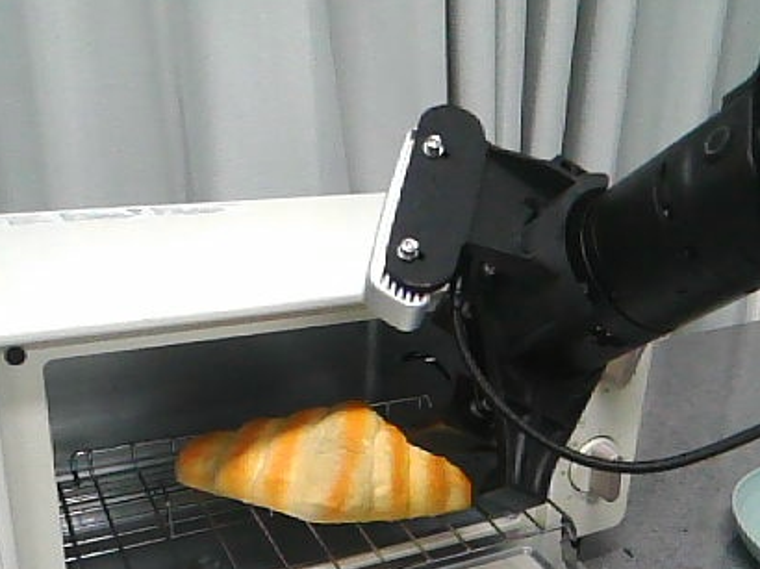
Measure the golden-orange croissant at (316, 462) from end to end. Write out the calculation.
Actual size ≈ 14.5 cm
Edge pixels: (177, 462), (449, 462)
Apparent size = 449 − 177 = 272 px
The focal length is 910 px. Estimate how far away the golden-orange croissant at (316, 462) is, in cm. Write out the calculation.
Depth = focal length × actual size / apparent size = 910 × 14.5 / 272 = 48.5 cm
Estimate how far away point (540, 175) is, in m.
0.321
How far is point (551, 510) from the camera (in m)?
0.533
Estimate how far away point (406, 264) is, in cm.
28.7
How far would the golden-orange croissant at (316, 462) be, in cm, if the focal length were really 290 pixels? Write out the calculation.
Depth = focal length × actual size / apparent size = 290 × 14.5 / 272 = 15.5 cm
